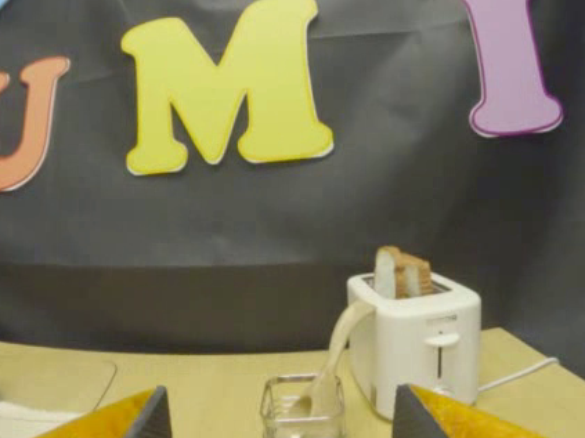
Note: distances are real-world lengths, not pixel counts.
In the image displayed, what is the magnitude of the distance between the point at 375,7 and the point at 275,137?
0.961 feet

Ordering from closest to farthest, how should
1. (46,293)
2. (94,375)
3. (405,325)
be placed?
1. (405,325)
2. (94,375)
3. (46,293)

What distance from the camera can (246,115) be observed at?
0.688 meters

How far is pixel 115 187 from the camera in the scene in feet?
2.342

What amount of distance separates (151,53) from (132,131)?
6.29 inches

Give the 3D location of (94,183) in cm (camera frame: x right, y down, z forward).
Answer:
(-33.2, -7.1, 71.7)

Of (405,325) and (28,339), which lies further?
(28,339)

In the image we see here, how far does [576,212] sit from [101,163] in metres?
0.777

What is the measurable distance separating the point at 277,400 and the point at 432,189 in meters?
0.421

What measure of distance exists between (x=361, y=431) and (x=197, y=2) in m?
0.769

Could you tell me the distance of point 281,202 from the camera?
68.1cm

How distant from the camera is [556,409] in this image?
0.420 metres

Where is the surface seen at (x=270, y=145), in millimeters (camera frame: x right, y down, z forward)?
(-32, -127, 680)

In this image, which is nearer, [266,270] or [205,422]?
[205,422]

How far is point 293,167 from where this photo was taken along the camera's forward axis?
0.678 metres

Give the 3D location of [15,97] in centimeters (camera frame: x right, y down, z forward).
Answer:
(-52.5, -27.0, 73.0)

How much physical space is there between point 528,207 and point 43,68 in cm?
88.7

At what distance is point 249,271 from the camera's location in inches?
27.30

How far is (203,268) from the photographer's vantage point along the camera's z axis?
2.299 ft

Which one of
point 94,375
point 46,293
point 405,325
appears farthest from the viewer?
point 46,293

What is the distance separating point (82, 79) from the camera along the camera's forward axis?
28.32 inches

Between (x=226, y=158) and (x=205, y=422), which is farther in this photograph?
(x=226, y=158)

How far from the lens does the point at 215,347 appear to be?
2.325 ft
